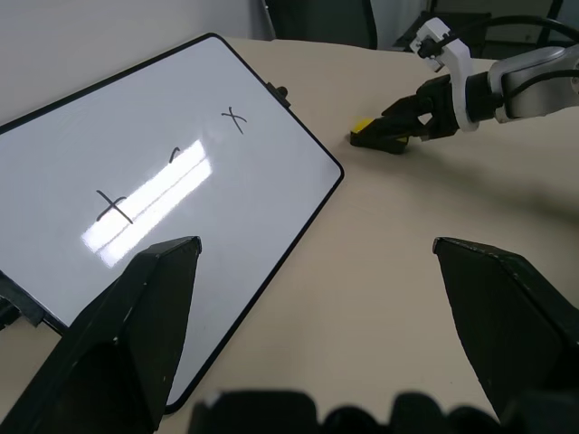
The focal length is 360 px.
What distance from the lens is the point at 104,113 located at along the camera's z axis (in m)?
0.253

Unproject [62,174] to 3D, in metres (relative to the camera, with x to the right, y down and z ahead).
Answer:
(-0.145, -0.030, 0.228)

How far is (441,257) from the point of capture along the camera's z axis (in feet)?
0.336

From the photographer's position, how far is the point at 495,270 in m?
0.075

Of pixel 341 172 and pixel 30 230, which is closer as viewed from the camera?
pixel 30 230

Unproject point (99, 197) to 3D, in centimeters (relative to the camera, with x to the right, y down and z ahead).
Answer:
(-12.6, -1.5, 23.8)

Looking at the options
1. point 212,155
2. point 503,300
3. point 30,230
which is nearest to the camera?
point 503,300

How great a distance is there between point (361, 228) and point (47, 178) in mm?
268

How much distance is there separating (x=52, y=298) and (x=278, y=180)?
0.195m

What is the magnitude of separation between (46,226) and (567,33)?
39.5cm

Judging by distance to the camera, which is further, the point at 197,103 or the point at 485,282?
the point at 197,103

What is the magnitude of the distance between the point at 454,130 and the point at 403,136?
2.25 inches

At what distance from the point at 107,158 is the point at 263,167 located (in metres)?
0.128

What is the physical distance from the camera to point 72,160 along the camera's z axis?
0.765 feet

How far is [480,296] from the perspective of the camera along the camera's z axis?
80 mm

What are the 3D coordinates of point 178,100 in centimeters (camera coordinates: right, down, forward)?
(-9.0, -9.8, 29.2)

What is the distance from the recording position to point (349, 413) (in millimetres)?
61

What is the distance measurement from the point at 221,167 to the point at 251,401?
0.260 metres

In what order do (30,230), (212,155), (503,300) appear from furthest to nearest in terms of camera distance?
(212,155)
(30,230)
(503,300)

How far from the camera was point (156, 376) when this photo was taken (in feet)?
0.231

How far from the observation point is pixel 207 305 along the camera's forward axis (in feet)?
0.845

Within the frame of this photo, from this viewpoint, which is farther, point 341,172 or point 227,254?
point 341,172

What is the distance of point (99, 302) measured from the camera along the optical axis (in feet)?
0.211
